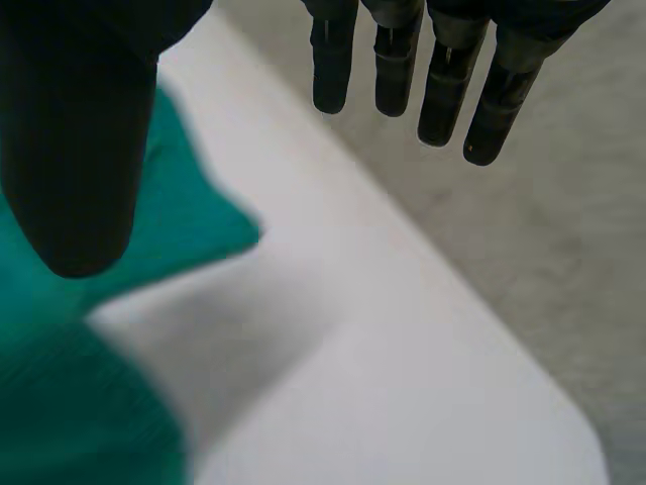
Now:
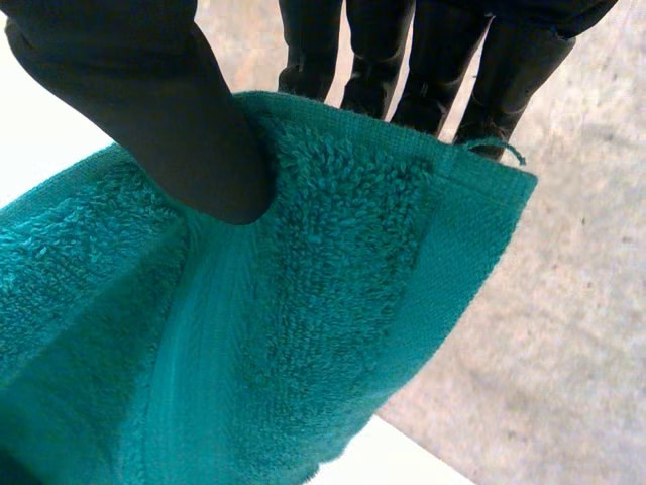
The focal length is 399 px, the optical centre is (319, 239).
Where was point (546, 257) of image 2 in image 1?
out of view
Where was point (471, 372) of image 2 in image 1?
[532, 206]
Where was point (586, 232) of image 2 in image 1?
out of view
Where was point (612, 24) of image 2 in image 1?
out of view
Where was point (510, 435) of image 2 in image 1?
[544, 274]
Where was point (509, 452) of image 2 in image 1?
[536, 288]
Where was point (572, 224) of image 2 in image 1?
out of view
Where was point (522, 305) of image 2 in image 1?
[623, 148]
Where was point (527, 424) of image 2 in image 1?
[567, 268]
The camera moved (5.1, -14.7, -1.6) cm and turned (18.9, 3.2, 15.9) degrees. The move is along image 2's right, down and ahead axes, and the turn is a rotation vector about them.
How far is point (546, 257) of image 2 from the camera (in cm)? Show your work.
Match in image 1: out of view, so can't triangulate
Depth ≈ 59.4 cm
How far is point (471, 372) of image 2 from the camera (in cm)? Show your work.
Match in image 1: (532, 206)
Lens distortion: small
Corrected for the turn = (532, 206) rotated by (-18.9, -3.2, -15.9) degrees = (506, 283)
Parallax in y = 283 - 372 = -89 px
Pixels from centre = 283 - 239 = 44 px
Depth = (focal length × move down - pixels from centre × move ahead) / parallax = (399 × (-14.7) - 44 × (-1.6)) / (-89) = (-5865.3 - (-70.4)) / (-89) = -5794.9 / (-89) = 65.1 cm
